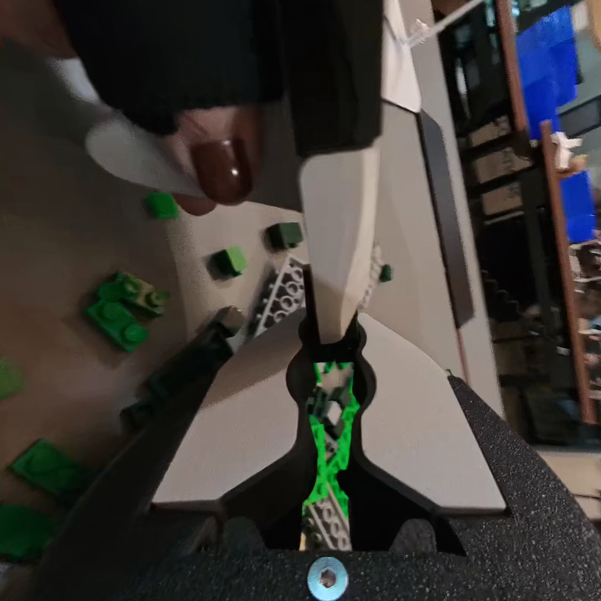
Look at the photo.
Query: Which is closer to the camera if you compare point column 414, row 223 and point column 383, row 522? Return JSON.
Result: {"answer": "point column 383, row 522"}
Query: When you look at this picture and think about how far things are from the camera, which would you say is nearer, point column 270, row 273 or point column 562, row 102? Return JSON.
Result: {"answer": "point column 270, row 273"}
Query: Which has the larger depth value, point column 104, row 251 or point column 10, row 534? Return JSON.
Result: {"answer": "point column 104, row 251"}
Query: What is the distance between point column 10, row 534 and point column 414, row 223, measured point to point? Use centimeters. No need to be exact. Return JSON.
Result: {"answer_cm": 33}
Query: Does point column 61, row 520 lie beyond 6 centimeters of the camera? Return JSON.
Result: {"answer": true}
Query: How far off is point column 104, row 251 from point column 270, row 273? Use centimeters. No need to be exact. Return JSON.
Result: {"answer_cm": 7}
